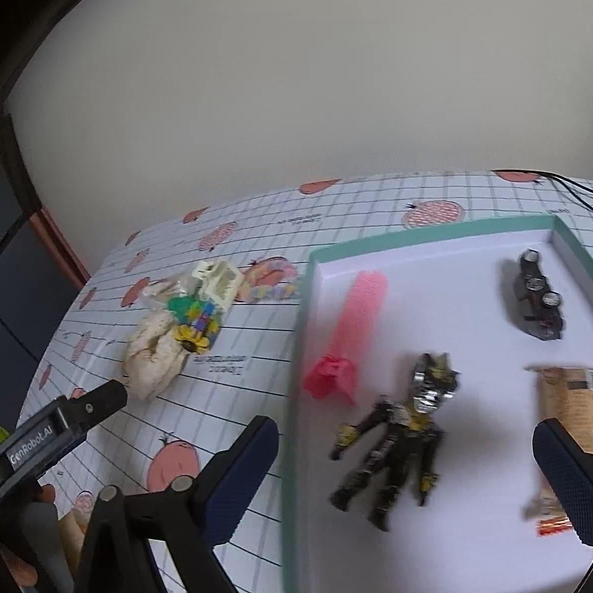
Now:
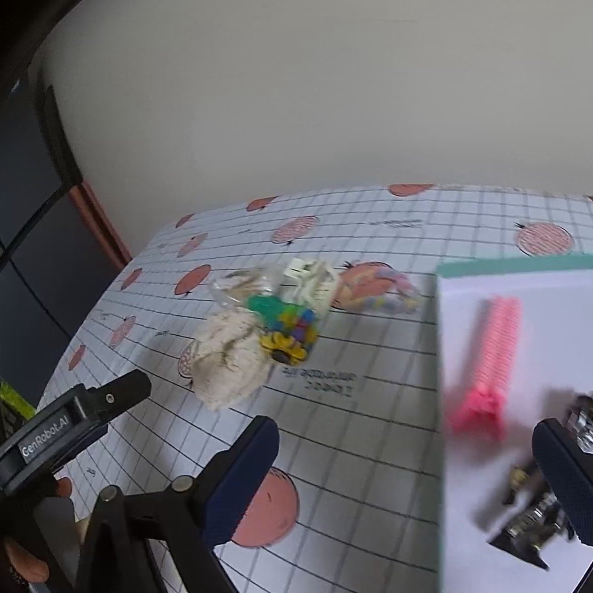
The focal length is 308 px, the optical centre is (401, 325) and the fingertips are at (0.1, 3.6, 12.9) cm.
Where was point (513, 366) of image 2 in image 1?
[371, 334]
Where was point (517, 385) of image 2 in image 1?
[375, 351]
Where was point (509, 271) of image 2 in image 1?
[385, 248]
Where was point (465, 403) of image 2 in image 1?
[315, 371]
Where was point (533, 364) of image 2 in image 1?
[396, 332]
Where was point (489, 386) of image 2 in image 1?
[337, 353]
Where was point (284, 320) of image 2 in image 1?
[189, 315]
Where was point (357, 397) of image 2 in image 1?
[245, 375]
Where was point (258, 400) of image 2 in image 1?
[176, 386]
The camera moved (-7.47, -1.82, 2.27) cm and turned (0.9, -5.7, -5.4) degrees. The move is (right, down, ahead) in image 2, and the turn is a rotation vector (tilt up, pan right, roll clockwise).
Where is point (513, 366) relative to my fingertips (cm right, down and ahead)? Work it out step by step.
Match in image 1: (371, 334)
Lens distortion: small
With the camera's turn undone = (371, 334) rotated by (-0.9, 5.7, 5.4) degrees = (401, 337)
Disparity in x = 401 - 513 = -112 px
Pixels from centre = 401 - 401 = 0 px
Depth = (focal length · move right - pixels from centre · move ahead) / disparity = (308 · (-7.47) - 0 · 2.27) / (-112) = (-2300.76 - 0) / (-112) = -2300.76 / (-112) = 20.5 cm
Right of the camera ≈ 7.9 cm
Down from the camera ≈ 2.9 cm
Offset = (right, down, depth) - fingertips = (7.9, 2.9, 20.5) - (0.1, 3.6, 12.9) = (7.8, -0.7, 7.6) cm
If I closed now, would that point be between the fingertips? no
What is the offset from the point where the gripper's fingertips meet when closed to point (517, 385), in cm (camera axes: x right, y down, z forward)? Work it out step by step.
Match in image 1: (375, 351)
Lens distortion: small
With the camera's turn undone = (375, 351) rotated by (-0.9, 5.7, 5.4) degrees = (403, 355)
Disparity in x = 403 - 517 = -114 px
Pixels from centre = 403 - 401 = 2 px
Depth = (focal length · move right - pixels from centre · move ahead) / disparity = (308 · (-7.47) - 2 · 2.27) / (-114) = (-2300.76 - 4.54) / (-114) = -2305.3 / (-114) = 20.2 cm
Right of the camera ≈ 8.1 cm
Down from the camera ≈ 4.1 cm
Offset = (right, down, depth) - fingertips = (8.1, 4.1, 20.2) - (0.1, 3.6, 12.9) = (8.0, 0.5, 7.3) cm
If I closed now, would that point be between the fingertips? no
